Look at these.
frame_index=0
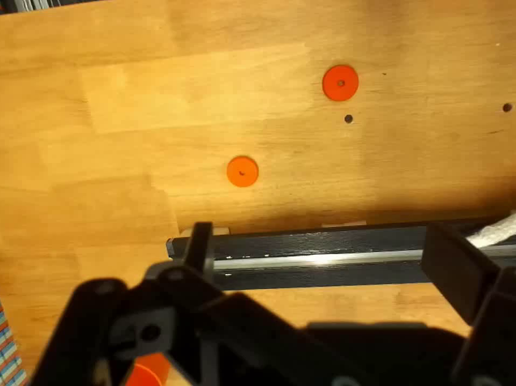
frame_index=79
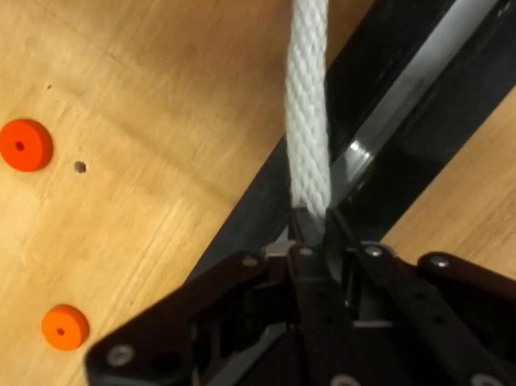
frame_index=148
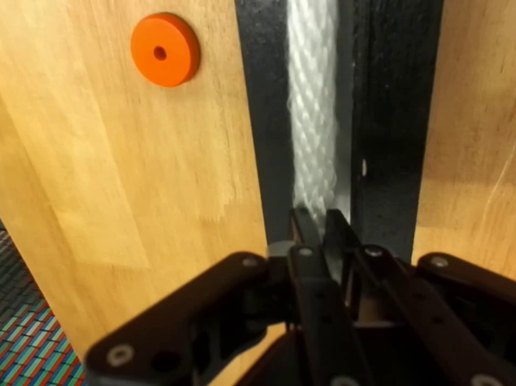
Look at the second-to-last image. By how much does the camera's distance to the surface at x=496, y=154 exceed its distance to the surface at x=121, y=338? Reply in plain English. Estimated 139 mm.
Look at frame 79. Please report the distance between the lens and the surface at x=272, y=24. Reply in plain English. Depth: 229 mm.
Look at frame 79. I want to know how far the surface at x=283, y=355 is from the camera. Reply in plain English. The surface at x=283, y=355 sits about 86 mm away.
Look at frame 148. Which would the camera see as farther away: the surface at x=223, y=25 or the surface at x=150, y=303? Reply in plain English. The surface at x=150, y=303, by depth.
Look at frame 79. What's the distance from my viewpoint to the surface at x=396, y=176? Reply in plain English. It's roughly 186 mm from the lens.
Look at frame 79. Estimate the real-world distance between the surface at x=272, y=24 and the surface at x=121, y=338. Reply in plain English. The distance is about 196 mm.
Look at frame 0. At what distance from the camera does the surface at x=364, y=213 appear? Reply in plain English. 474 mm or so.
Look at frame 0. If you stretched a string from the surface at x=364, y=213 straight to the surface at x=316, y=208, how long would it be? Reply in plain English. The distance is about 56 mm.
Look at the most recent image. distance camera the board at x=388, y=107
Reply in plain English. The board at x=388, y=107 sits about 148 mm away.
